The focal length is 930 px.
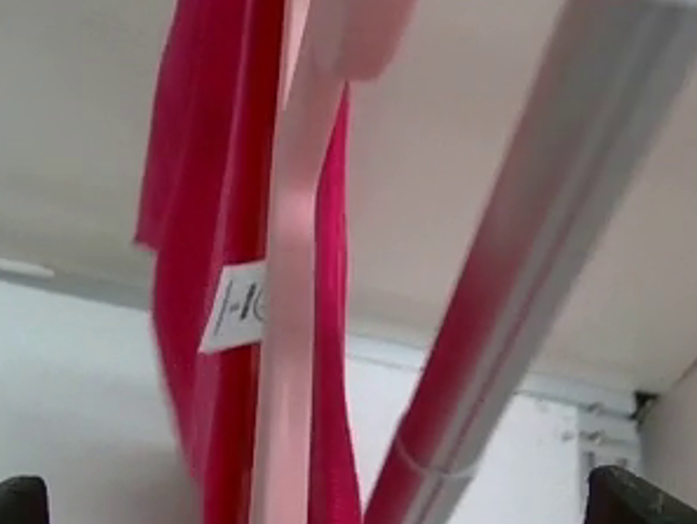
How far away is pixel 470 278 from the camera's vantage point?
6.18 inches

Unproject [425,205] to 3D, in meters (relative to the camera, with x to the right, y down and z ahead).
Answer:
(0.057, -0.040, 0.689)

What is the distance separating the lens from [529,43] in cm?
57.9

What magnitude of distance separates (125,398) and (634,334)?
1.365 feet

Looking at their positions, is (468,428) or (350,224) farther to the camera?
(350,224)

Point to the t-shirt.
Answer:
[200,153]

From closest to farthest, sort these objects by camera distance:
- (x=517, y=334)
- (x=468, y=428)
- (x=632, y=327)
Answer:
1. (x=517, y=334)
2. (x=468, y=428)
3. (x=632, y=327)

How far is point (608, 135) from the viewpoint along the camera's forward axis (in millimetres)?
124

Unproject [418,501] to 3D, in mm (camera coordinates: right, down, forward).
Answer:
(16, 56, 213)

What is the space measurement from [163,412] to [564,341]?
0.339 metres

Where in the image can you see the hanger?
(287, 391)

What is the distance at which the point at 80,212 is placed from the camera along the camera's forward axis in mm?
734

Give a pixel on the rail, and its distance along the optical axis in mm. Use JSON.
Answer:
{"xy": [538, 271], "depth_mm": 146}

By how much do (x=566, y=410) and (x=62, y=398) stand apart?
0.414 metres

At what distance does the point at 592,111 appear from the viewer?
122 mm

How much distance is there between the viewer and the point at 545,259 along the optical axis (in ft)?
0.474

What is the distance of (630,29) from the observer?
111 mm

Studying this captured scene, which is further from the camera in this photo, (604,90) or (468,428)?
(468,428)

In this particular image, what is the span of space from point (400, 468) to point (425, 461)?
0.011m

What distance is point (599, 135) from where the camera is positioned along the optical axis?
0.409ft
